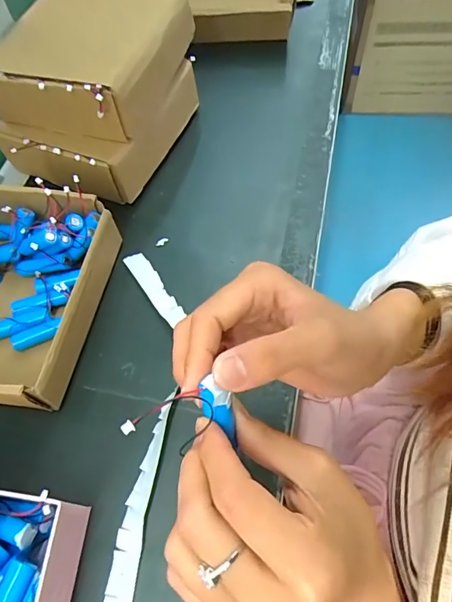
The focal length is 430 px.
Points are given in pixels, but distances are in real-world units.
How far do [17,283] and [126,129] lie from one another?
165 mm

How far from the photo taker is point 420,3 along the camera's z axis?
1324 millimetres

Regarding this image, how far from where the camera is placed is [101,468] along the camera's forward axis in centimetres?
31.3

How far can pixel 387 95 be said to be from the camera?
5.246 feet

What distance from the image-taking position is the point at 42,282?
362 mm

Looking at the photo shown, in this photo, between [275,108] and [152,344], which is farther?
[275,108]

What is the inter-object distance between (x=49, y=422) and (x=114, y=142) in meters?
0.241

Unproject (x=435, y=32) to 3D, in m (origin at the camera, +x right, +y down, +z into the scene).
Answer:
(0.679, -0.874, 1.379)

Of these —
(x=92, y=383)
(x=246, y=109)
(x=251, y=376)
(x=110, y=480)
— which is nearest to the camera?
(x=251, y=376)

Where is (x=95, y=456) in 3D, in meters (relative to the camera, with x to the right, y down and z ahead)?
(-0.094, 0.112, 0.317)

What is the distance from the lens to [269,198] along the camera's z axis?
0.434m

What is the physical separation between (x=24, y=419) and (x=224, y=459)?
0.217 m

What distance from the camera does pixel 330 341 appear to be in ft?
0.636

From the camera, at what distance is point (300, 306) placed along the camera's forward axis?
21.0 centimetres

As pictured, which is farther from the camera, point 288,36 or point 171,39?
point 288,36

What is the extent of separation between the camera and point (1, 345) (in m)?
0.352

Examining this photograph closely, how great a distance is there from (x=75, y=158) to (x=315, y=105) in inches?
11.20

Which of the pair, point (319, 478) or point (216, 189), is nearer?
point (319, 478)

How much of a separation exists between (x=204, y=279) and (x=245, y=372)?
203 millimetres

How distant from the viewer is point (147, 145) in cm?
40.7

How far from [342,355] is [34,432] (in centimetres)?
24.7

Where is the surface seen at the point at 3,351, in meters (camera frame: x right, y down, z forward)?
(-0.179, 0.041, 0.348)

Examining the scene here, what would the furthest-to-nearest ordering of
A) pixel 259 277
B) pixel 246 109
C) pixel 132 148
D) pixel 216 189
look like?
pixel 246 109
pixel 216 189
pixel 132 148
pixel 259 277
